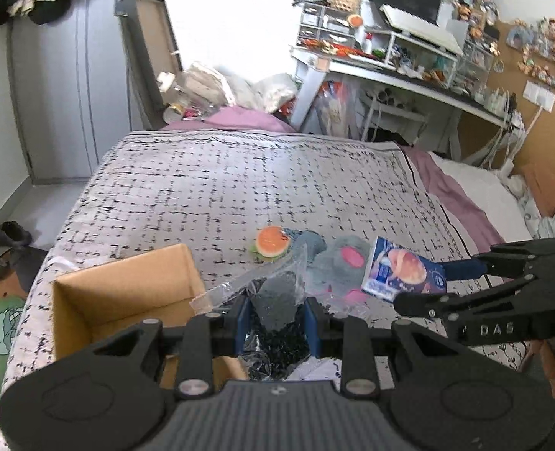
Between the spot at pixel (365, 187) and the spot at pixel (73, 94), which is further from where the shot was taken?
The spot at pixel (73, 94).
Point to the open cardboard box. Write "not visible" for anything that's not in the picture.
(127, 286)
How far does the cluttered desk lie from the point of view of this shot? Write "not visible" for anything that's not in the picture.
74.9 centimeters.
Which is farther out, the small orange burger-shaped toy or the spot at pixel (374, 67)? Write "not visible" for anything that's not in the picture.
The spot at pixel (374, 67).
